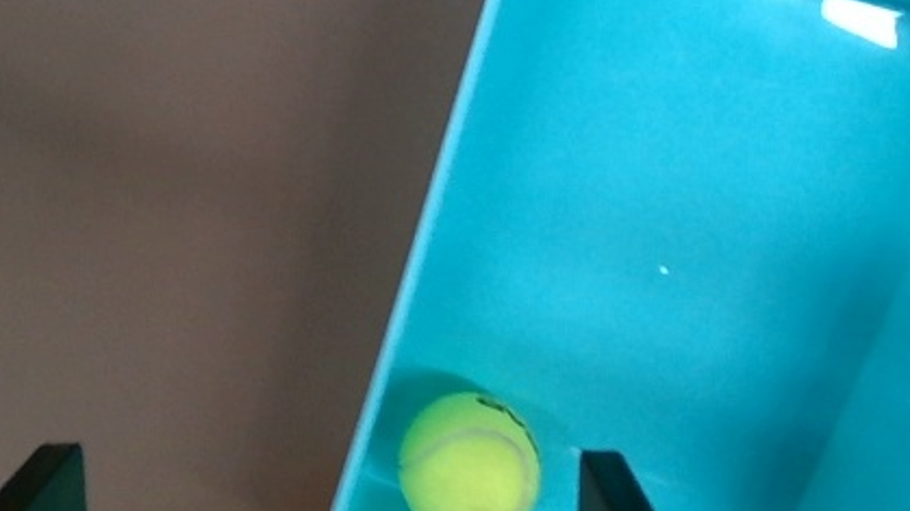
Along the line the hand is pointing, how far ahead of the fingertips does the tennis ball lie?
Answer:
18.3 cm forward.
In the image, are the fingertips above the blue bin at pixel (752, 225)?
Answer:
No.
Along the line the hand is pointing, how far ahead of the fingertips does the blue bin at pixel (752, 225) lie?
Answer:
22.3 cm forward.
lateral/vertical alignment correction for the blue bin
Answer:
17.8 cm to the right and 0.5 cm up to line up with the blue bin.
